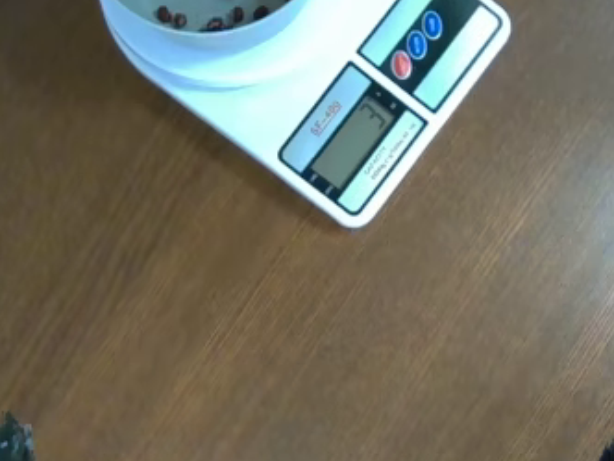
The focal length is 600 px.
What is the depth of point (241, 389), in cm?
33.7
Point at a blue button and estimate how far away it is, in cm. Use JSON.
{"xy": [435, 24], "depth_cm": 33.6}
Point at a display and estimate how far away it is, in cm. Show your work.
Pixel: (341, 160)
Edge pixels: (325, 178), (382, 105)
Size in pixels = sqrt((382 - 325)^2 + (178 - 105)^2) = 93 px
Actual size ≈ 5.2 cm
Depth = focal length * actual size / size in pixels = 600 * 5.2 / 93 = 33.5 cm
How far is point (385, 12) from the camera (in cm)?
33.4
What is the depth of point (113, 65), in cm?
35.8
